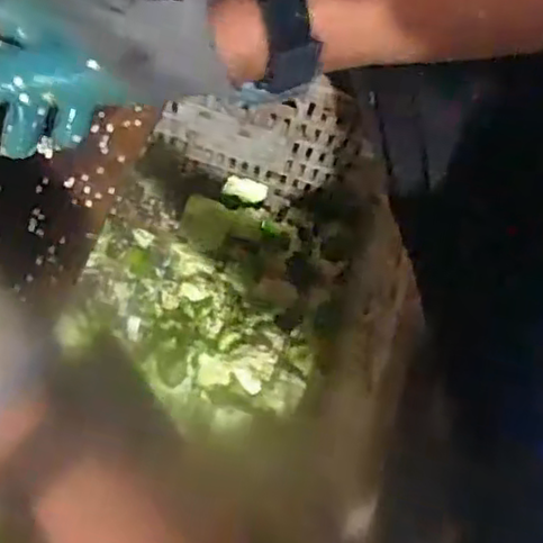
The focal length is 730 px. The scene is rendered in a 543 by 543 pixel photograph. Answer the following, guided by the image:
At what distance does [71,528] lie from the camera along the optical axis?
290mm

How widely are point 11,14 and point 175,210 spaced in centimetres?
49.8

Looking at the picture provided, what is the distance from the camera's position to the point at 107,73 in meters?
0.306

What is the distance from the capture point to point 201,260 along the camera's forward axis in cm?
77.7

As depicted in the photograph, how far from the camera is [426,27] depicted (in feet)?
1.081

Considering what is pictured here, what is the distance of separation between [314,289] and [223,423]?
0.176 metres

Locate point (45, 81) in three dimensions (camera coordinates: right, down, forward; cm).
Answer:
(-9.8, -8.1, 29.9)

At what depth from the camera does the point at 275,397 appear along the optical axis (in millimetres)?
670

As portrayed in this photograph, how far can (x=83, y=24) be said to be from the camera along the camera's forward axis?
31.2 centimetres

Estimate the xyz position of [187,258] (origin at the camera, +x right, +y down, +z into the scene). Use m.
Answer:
(-0.091, -0.015, 0.780)

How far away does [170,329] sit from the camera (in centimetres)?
74.6

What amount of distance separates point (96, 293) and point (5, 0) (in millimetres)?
470

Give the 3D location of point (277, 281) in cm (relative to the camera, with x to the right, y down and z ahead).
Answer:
(0.3, 0.8, 77.4)

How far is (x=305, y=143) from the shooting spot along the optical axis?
68.9 centimetres

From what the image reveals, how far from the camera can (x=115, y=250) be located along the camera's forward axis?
776 mm
